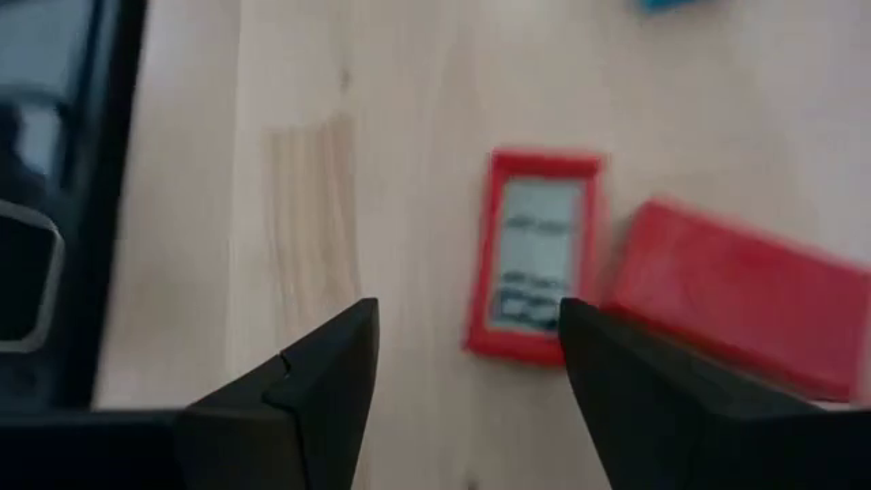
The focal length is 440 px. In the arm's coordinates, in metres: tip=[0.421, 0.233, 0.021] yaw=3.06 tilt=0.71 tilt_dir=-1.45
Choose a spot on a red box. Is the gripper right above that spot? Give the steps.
Red box: at (536, 240)
Where the gripper would land: (480, 330)
Gap right in the picture ≈ 0.017 m
Gap up in the picture ≈ 0.026 m
Picture right, in the arm's axes = (cos(yaw), sin(yaw)) = (cos(3.06), sin(3.06)) = (-0.997, 0.082)
Picture up, in the arm's axes = (-sin(yaw), cos(yaw)) = (-0.082, -0.997)
Move = gap right × picture right + gap up × picture up = 0.017 × (-0.997, 0.082) + 0.026 × (-0.082, -0.997) = (-0.019, -0.025) m
New position = tip + move = (0.421, 0.233) + (-0.019, -0.025) = (0.402, 0.208) m
Length of the move = √((-0.019)² + (-0.025)²) = 0.031 m
Lined up (within 0.02 m)? 0.031 ≥ 0.02, so no
